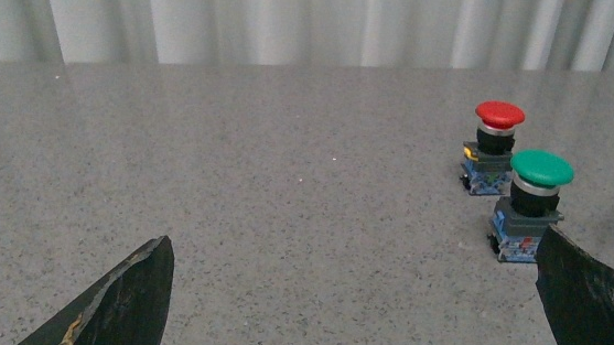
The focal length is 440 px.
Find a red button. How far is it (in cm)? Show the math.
Location: (502, 115)
Opposite edges: (477, 114), (524, 114)
Span in the image = 524 - 477 = 47 px
Actual span ≈ 3.7 cm
Distance from the camera = focal length * actual span / span in the image = 440 * 3.7 / 47 = 34.6 cm
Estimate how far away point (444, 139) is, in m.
0.47
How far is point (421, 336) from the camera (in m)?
0.25
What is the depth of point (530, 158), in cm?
28.7
